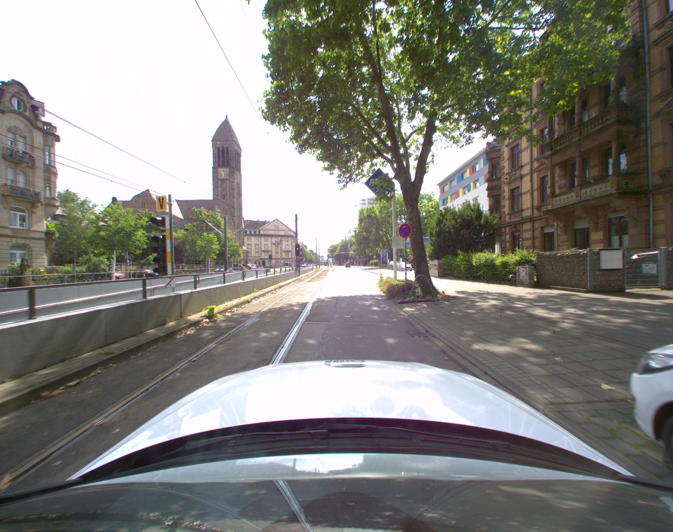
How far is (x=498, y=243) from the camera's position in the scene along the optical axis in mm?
24316

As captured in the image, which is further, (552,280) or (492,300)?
(552,280)

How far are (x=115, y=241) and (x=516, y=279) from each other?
3235 cm

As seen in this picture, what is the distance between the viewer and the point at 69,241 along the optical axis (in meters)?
42.5

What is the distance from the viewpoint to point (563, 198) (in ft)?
51.6

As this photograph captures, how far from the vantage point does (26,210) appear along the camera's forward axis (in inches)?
1003

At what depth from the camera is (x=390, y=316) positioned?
24.0 feet

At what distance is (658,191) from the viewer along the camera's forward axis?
1198 centimetres

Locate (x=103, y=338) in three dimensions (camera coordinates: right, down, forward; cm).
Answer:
(-406, 124, 430)

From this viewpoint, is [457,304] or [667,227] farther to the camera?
[667,227]

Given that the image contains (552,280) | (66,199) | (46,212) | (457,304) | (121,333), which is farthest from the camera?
(66,199)

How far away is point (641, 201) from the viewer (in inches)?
492

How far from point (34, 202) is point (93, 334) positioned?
35.1 metres

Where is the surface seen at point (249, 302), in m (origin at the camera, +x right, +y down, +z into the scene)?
(-3.64, 1.49, 9.98)

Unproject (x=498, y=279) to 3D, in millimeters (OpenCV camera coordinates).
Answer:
(9354, 901, 14994)

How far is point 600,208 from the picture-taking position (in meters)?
14.4

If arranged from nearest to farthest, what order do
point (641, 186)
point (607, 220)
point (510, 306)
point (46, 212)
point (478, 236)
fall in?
point (510, 306)
point (641, 186)
point (607, 220)
point (478, 236)
point (46, 212)

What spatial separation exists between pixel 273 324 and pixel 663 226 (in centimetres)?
1816

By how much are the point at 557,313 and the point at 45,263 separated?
1666 inches

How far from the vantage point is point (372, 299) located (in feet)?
35.5

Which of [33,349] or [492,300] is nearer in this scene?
[33,349]

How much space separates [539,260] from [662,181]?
6.66 metres

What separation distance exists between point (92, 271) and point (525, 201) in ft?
138
